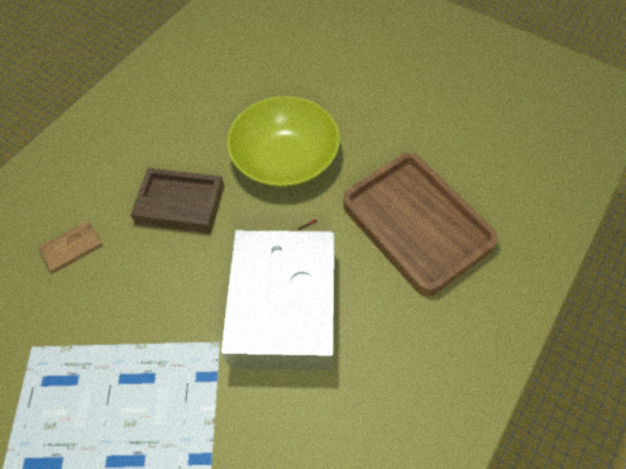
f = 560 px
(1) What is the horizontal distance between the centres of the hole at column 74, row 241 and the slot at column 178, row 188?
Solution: 5 in.
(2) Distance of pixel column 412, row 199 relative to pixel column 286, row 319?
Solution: 9 in.
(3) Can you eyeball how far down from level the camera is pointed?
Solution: 61°.
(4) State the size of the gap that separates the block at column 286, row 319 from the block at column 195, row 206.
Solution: 2 in.
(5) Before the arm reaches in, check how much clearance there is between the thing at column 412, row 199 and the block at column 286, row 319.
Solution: 2 in.
